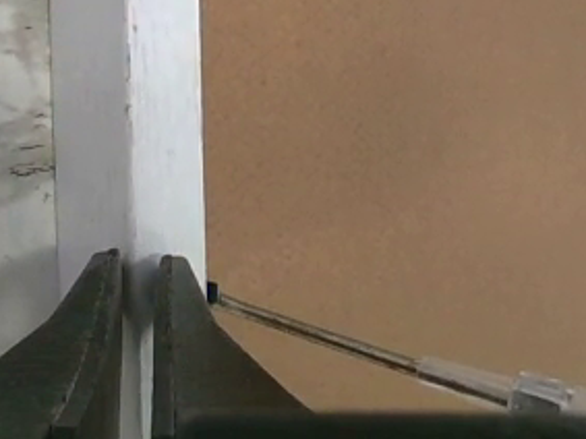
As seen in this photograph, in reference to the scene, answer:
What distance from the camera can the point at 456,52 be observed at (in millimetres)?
239

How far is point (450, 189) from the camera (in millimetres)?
242

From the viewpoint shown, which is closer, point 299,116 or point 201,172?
point 201,172

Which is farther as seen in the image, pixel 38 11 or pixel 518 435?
pixel 38 11

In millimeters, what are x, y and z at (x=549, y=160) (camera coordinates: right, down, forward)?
(85, -20, 287)

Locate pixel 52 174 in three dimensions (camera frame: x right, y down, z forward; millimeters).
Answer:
(-49, -9, 160)

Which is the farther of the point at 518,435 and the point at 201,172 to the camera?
the point at 201,172

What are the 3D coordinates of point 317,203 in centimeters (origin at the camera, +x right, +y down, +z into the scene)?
(0.5, -0.4, 19.8)

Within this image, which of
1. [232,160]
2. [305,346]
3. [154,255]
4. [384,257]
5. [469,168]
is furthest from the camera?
[469,168]

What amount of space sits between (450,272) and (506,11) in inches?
3.26

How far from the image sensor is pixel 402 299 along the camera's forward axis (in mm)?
228

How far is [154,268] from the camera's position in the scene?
0.495 feet

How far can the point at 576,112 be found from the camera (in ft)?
0.98

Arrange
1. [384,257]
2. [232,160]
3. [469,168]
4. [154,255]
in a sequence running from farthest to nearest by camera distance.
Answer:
1. [469,168]
2. [384,257]
3. [232,160]
4. [154,255]

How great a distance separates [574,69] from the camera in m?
0.29

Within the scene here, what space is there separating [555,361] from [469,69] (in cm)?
11.8

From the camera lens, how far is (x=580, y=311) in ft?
1.03

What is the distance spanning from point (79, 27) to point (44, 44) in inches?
0.42

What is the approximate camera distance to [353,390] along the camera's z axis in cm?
21.7

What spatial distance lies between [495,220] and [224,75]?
12.3 centimetres

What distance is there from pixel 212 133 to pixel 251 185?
0.02 metres

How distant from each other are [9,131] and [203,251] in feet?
0.15

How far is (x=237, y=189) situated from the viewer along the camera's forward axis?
177 millimetres
